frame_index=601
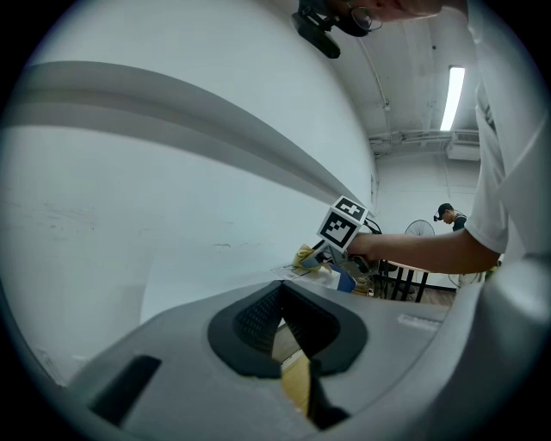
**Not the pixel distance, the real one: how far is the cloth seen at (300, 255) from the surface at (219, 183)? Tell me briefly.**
Roughly 42.7 centimetres in a straight line.

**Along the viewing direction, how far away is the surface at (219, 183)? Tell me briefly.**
50.2 centimetres from the camera.

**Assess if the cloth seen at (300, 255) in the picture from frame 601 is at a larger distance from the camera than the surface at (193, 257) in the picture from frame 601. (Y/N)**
N

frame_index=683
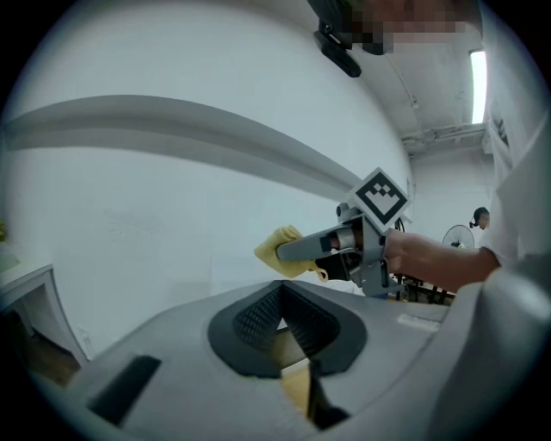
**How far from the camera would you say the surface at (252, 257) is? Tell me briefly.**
Roughly 60.1 centimetres.

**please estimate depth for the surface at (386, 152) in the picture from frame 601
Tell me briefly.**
About 267.0 centimetres from the camera.

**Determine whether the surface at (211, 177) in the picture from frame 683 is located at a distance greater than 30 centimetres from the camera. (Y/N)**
Y

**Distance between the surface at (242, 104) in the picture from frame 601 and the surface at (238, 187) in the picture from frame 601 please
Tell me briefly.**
approx 33.2 centimetres

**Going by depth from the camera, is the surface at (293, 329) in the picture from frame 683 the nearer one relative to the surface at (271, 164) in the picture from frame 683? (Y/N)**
Y

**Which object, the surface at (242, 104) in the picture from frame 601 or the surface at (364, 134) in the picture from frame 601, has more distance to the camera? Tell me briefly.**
the surface at (364, 134) in the picture from frame 601

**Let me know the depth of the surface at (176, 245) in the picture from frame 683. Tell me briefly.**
About 44.2 centimetres from the camera.

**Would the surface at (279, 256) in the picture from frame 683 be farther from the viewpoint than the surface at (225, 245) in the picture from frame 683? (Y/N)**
N

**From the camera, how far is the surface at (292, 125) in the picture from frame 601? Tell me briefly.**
Roughly 53.8 centimetres from the viewpoint.

